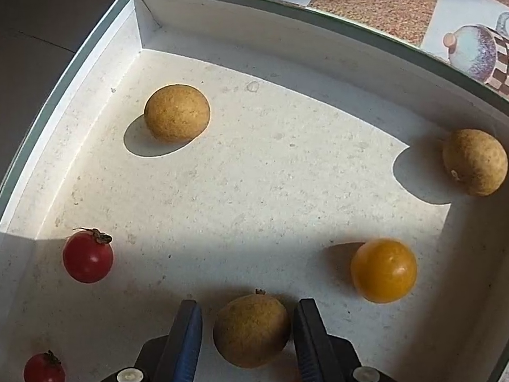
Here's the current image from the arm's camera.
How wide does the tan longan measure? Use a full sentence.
Edge to edge, the tan longan spans 2.7 cm.
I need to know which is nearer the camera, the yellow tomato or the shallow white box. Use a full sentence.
Between the yellow tomato and the shallow white box, the one more in the foreground is the yellow tomato.
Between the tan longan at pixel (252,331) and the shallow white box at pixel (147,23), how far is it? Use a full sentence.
The shallow white box and the tan longan sit about 16.3 cm from each other.
